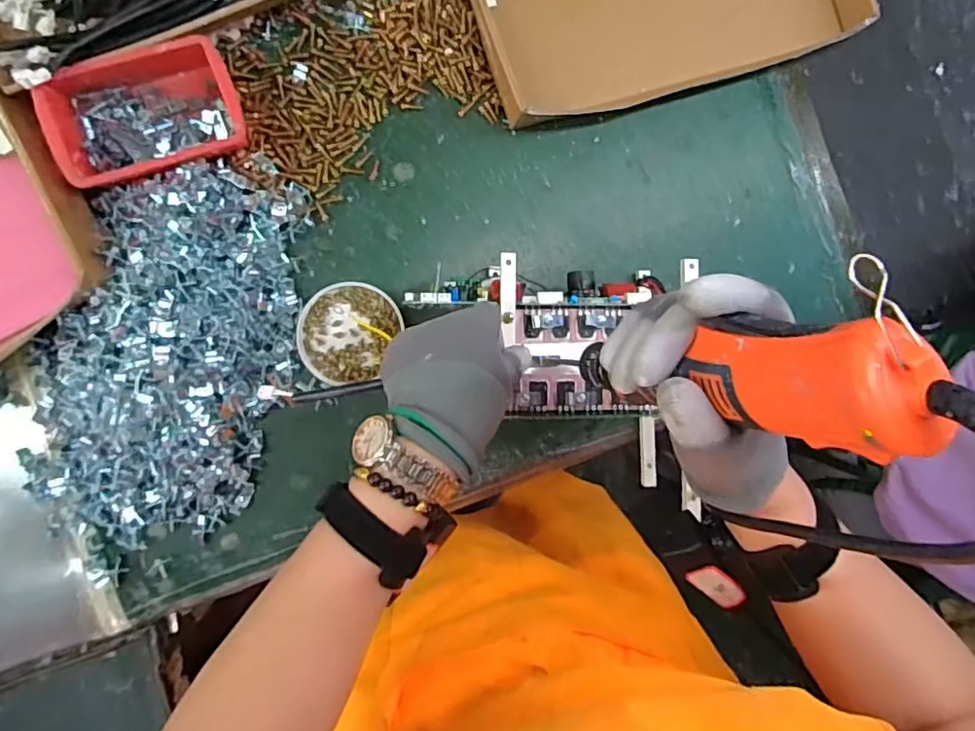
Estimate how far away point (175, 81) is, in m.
0.503
